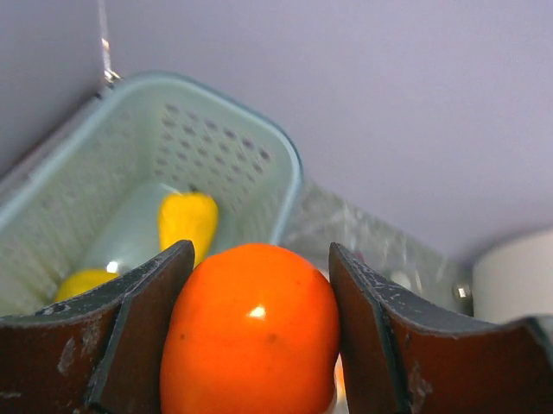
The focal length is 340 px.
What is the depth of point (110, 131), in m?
0.315
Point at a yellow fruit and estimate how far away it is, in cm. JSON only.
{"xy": [188, 215], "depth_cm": 38.4}
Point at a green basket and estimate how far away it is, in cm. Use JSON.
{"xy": [162, 135], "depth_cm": 38.9}
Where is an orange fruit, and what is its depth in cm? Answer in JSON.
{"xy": [252, 340], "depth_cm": 9.2}
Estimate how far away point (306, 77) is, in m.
0.417
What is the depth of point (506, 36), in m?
0.306
